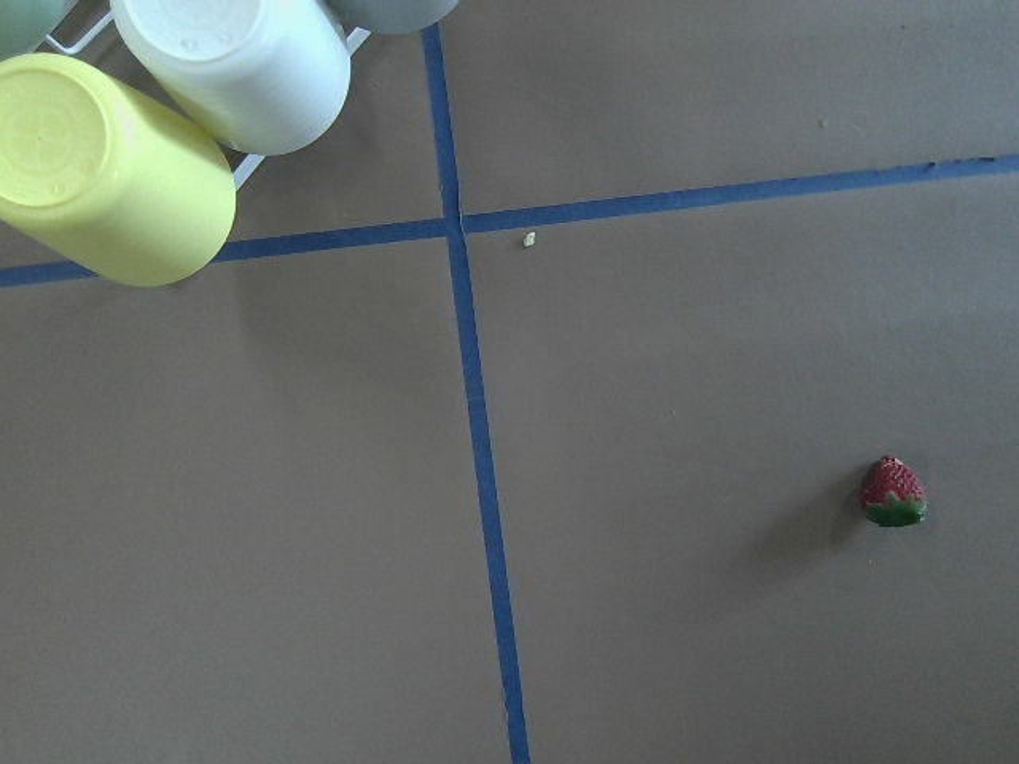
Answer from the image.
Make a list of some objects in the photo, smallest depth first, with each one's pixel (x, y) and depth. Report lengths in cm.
- yellow cup: [97, 171]; 23.0 cm
- white cup: [263, 77]; 24.8 cm
- red strawberry: [892, 494]; 37.6 cm
- white wire rack: [250, 166]; 38.3 cm

